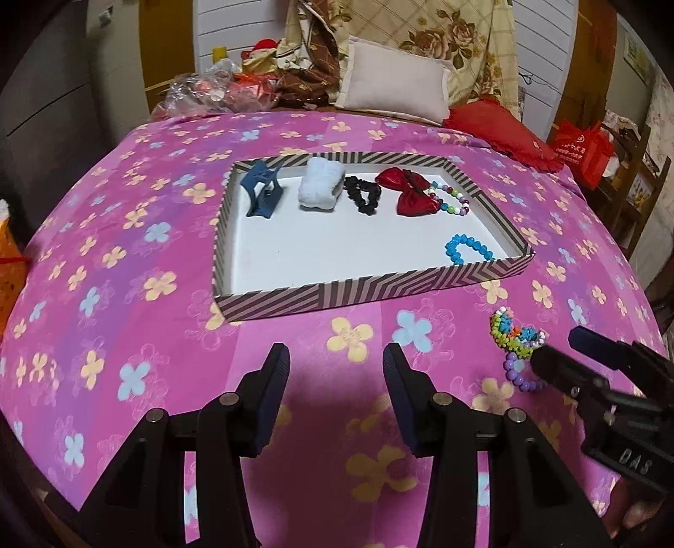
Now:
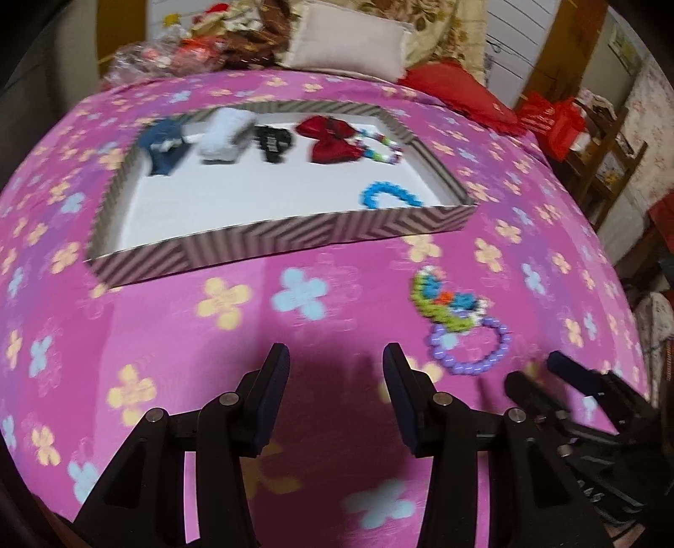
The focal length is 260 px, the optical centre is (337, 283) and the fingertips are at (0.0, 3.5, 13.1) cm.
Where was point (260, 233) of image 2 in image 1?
[380, 284]
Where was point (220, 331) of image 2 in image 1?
[351, 363]
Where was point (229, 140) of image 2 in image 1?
[330, 191]
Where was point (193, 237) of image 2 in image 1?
[330, 285]
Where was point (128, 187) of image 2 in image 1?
[230, 226]
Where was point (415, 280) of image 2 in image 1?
[493, 318]
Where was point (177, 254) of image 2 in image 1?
[312, 297]
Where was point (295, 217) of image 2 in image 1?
[415, 272]
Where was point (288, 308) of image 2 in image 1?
[404, 344]
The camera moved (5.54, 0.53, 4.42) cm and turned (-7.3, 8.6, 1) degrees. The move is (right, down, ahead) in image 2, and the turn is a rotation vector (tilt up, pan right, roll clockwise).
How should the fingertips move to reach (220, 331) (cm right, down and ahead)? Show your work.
Same point in image 1: (351, 363)
Lens distortion: too large to triangulate
Depth ≈ 14.9 cm
Right of the camera ≈ -7.3 cm
Down from the camera ≈ 3.0 cm
From the fingertips = (right, down, depth) - fingertips = (-7.3, 3.0, 14.9) - (0.0, 3.5, 13.1) = (-7.3, -0.5, 1.8) cm
Would the fingertips close on that exact spot? no
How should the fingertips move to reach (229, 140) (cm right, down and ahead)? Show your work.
Same point in image 1: (330, 191)
Lens distortion: too large to triangulate
Depth ≈ 20.8 cm
Right of the camera ≈ -10.5 cm
Down from the camera ≈ -13.9 cm
From the fingertips = (right, down, depth) - fingertips = (-10.5, -13.9, 20.8) - (0.0, 3.5, 13.1) = (-10.5, -17.4, 7.7) cm
Would the fingertips close on that exact spot? no
